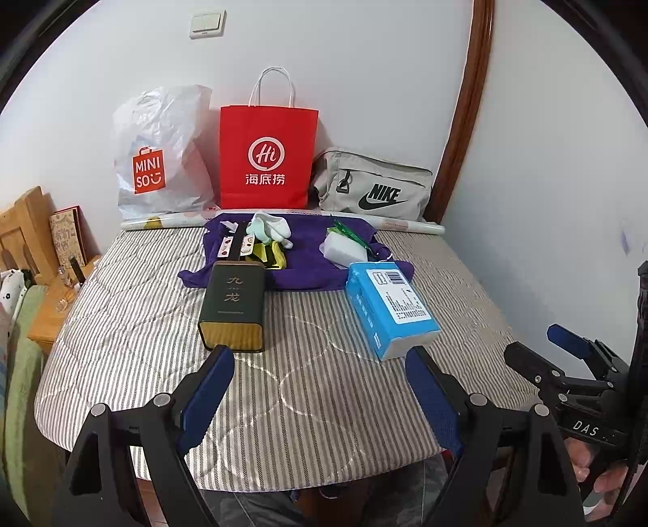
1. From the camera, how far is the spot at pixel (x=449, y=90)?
0.553 m
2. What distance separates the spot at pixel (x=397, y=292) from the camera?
0.361 m
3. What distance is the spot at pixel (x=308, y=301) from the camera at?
0.405 m
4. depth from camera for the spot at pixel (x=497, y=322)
0.436 m
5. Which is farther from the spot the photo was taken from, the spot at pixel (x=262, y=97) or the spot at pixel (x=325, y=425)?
The spot at pixel (x=262, y=97)
